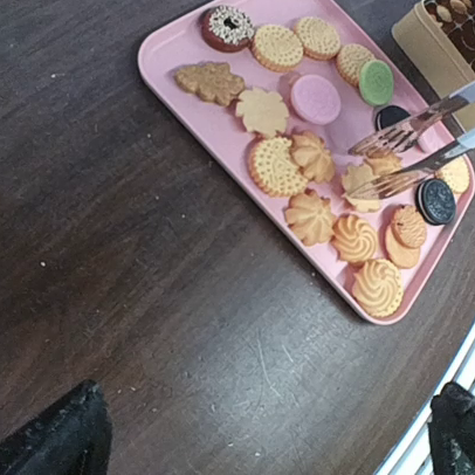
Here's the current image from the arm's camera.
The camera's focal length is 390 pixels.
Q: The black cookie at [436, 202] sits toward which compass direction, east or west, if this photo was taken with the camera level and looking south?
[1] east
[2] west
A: 2
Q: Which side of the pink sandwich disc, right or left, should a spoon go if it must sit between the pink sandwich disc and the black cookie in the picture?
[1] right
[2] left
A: 1
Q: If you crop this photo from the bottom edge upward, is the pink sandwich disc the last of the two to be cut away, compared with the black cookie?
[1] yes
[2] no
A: 1
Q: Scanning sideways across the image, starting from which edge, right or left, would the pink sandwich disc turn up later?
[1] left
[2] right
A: 1
